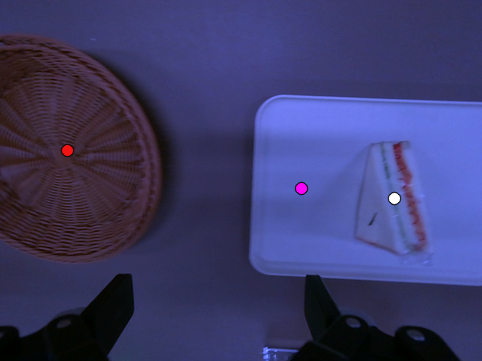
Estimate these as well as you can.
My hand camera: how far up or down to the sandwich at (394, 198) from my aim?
Up: 0.5 centimetres

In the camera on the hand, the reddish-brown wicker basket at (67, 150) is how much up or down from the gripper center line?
Up: 5.8 centimetres

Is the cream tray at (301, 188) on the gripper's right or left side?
Right

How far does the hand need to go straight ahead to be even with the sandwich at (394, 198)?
18.3 centimetres

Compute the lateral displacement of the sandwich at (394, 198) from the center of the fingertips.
Right: 19.2 centimetres

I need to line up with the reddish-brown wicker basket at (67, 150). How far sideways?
Left: 22.8 centimetres

